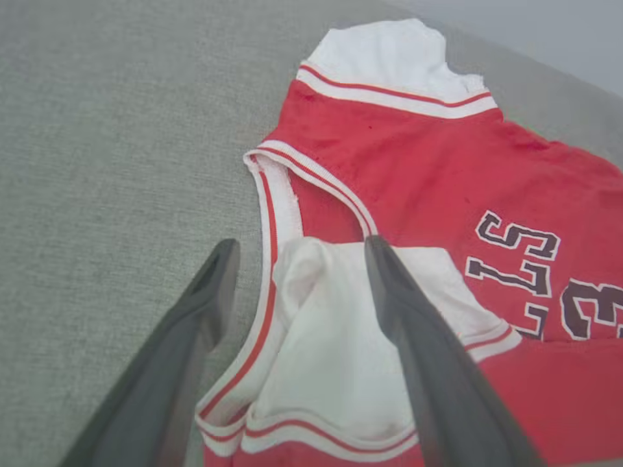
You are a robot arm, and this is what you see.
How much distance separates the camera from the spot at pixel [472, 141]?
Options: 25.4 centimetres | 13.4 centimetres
25.4 centimetres
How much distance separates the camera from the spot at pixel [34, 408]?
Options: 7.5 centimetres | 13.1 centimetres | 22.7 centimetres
13.1 centimetres
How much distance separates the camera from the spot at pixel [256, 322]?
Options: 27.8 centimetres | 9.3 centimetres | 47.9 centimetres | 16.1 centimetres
16.1 centimetres
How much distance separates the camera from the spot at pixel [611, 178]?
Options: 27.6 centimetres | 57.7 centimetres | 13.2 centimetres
27.6 centimetres
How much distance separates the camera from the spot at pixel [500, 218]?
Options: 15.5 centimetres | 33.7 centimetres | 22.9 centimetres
22.9 centimetres
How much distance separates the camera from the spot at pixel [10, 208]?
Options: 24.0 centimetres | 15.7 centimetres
15.7 centimetres
